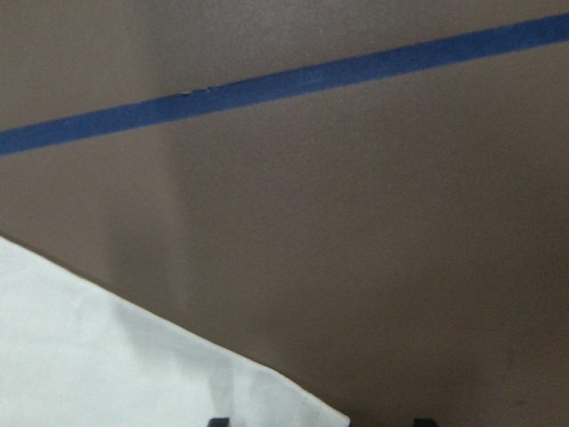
Can you tell how far point (186, 338) is from the camera?
a) 16.9cm b) 10.0cm c) 5.9cm d) 28.4cm
a) 16.9cm
I want to know how far point (181, 397) is from the camera.
a) 9.5cm b) 3.0cm c) 16.9cm d) 5.3cm
c) 16.9cm
What's the range from the camera to point (407, 237)?
a) 26.0cm b) 42.0cm c) 16.1cm
c) 16.1cm
What's the distance from my viewpoint to point (4, 293)?
a) 17.4cm b) 11.9cm
a) 17.4cm
Where along the depth axis is point (366, 388), counting from the camera?
a) 9.6cm b) 5.6cm c) 16.5cm
c) 16.5cm
